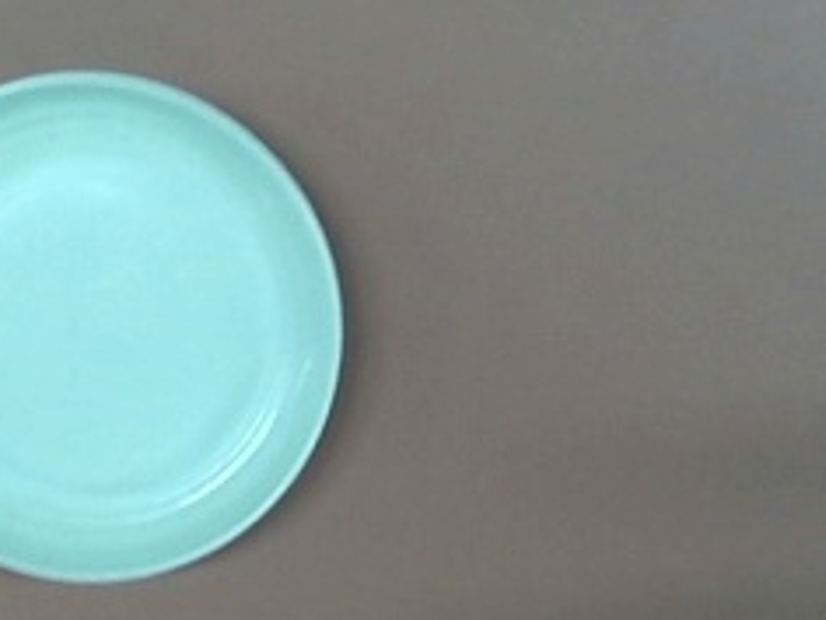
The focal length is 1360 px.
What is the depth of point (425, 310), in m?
0.551
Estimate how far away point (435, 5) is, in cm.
52.6
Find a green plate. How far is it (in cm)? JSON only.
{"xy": [92, 324], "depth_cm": 54.6}
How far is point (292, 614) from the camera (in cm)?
57.9
